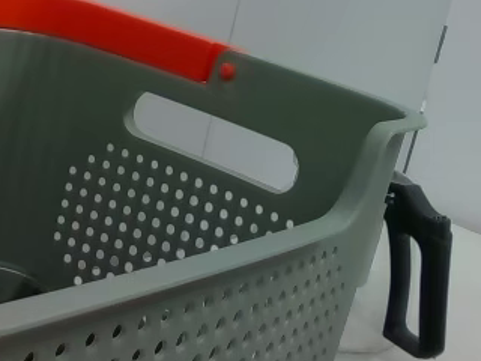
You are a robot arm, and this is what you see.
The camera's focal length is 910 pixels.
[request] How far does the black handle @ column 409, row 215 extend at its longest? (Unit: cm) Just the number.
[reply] 10.9
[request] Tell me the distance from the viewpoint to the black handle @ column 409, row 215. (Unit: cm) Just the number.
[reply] 58.3
